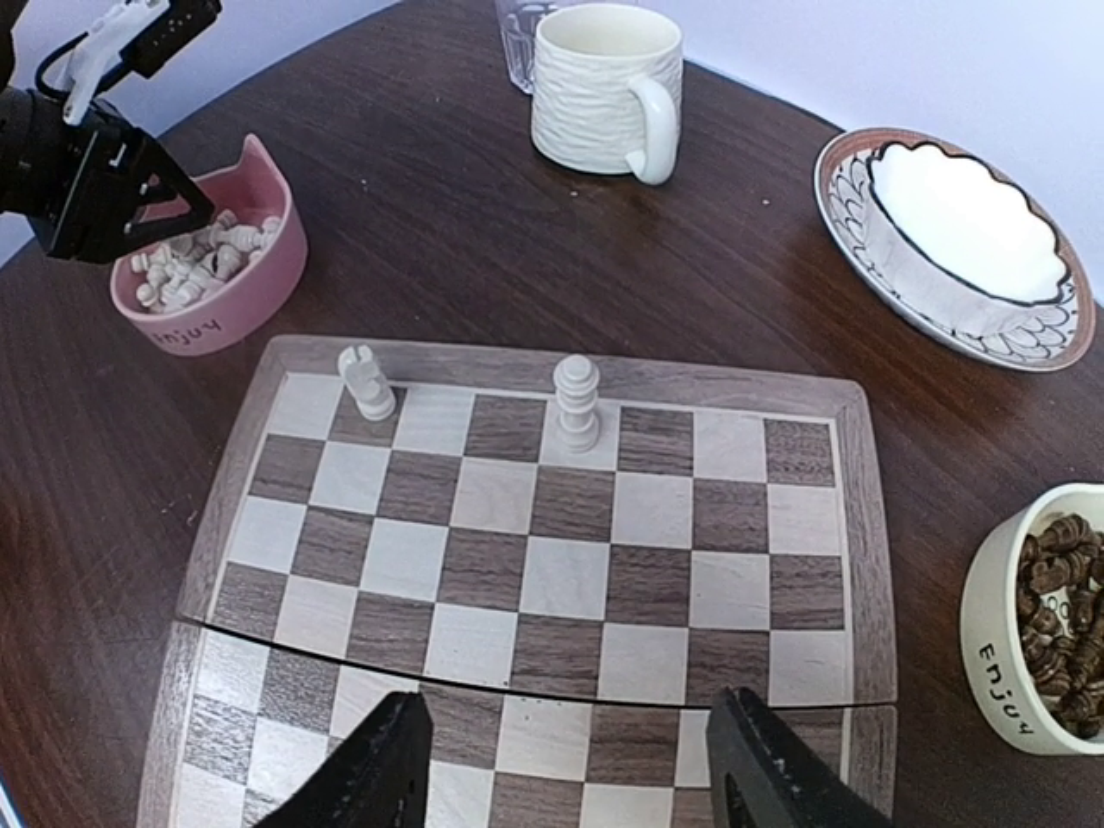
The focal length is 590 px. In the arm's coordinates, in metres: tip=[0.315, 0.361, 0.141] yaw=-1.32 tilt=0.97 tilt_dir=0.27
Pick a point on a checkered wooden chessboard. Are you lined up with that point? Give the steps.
Checkered wooden chessboard: at (520, 759)
Spot straight below the gripper: (577, 730)
Gap right in the picture ≈ -0.020 m
Gap up in the picture ≈ -0.010 m
Picture right, in the arm's axes = (cos(yaw), sin(yaw)) = (cos(-1.32), sin(-1.32)) = (0.248, -0.969)
Picture up, in the arm's axes = (-sin(yaw), cos(yaw)) = (0.969, 0.248)
Move = gap right × picture right + gap up × picture up = -0.020 × (0.248, -0.969) + (-0.010) × (0.969, 0.248) = (-0.015, 0.017) m
Target = tip + move = (0.315, 0.361) + (-0.015, 0.017) = (0.300, 0.378) m
Length of the move = √((-0.015)² + 0.017²) = 0.023 m
Lined up (within 0.02 m)? 0.023 ≥ 0.02, so no
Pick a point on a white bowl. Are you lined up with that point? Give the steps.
White bowl: at (956, 240)
Spot straight below the gripper: (577, 730)
Gap right in the picture ≈ 0.250 m
Gap up in the picture ≈ 0.249 m
Picture right, in the arm's axes = (cos(yaw), sin(yaw)) = (cos(-1.32), sin(-1.32)) = (0.248, -0.969)
Picture up, in the arm's axes = (-sin(yaw), cos(yaw)) = (0.969, 0.248)
Move = gap right × picture right + gap up × picture up = 0.250 × (0.248, -0.969) + 0.249 × (0.969, 0.248) = (0.303, -0.180) m
Target = tip + move = (0.315, 0.361) + (0.303, -0.180) = (0.618, 0.181) m
Length of the move = √(0.303² + (-0.180)²) = 0.352 m
Lined up (within 0.02 m)? 0.352 ≥ 0.02, so no
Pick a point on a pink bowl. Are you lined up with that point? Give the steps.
Pink bowl: at (250, 188)
Spot straight below the gripper: (577, 730)
Gap right in the picture ≈ -0.205 m
Gap up in the picture ≈ 0.295 m
Picture right, in the arm's axes = (cos(yaw), sin(yaw)) = (cos(-1.32), sin(-1.32)) = (0.248, -0.969)
Picture up, in the arm's axes = (-sin(yaw), cos(yaw)) = (0.969, 0.248)
Move = gap right × picture right + gap up × picture up = -0.205 × (0.248, -0.969) + 0.295 × (0.969, 0.248) = (0.235, 0.272) m
Target = tip + move = (0.315, 0.361) + (0.235, 0.272) = (0.550, 0.633) m
Length of the move = √(0.235² + 0.272²) = 0.359 m
Lined up (within 0.02 m)? 0.359 ≥ 0.02, so no
